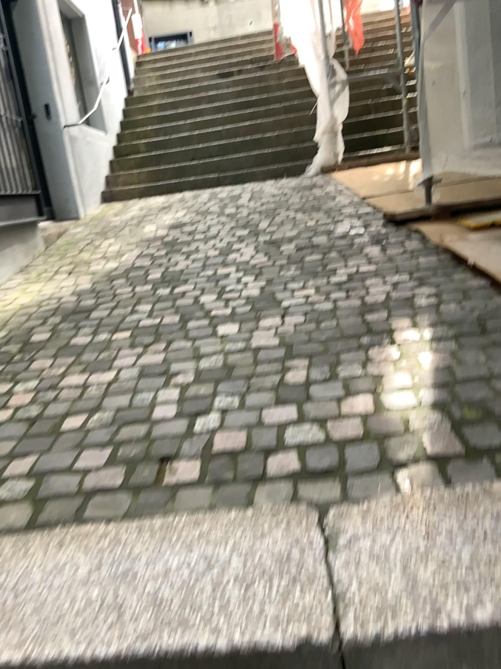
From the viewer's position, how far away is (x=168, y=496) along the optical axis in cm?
138

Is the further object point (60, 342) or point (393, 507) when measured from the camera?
point (60, 342)

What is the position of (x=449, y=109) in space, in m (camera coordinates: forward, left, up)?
(3.04, -1.02, 1.15)

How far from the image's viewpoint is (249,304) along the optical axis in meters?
2.57

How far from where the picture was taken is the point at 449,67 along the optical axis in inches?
117

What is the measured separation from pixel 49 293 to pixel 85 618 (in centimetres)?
247

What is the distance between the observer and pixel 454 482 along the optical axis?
50.4 inches

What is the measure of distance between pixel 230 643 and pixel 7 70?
4068 millimetres

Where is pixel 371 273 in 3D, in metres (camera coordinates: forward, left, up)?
(2.67, -0.54, 0.27)

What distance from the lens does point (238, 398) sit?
5.80ft

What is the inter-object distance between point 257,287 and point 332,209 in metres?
1.44

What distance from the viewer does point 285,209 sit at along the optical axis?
4220 millimetres

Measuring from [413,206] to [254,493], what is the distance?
102 inches

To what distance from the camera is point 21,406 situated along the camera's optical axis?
1.96m

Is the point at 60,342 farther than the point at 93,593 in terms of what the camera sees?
Yes

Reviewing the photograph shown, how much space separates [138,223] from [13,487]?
3457 millimetres

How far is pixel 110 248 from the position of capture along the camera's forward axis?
404 centimetres

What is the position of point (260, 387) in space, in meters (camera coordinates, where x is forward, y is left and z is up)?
(1.81, -0.03, -0.16)

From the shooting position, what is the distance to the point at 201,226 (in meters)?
4.25

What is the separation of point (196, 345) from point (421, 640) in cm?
143

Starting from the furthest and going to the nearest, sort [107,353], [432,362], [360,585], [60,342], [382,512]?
1. [60,342]
2. [107,353]
3. [432,362]
4. [382,512]
5. [360,585]

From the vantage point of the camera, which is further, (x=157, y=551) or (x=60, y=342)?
(x=60, y=342)

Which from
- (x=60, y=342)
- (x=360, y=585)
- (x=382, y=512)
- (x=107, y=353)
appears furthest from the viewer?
(x=60, y=342)
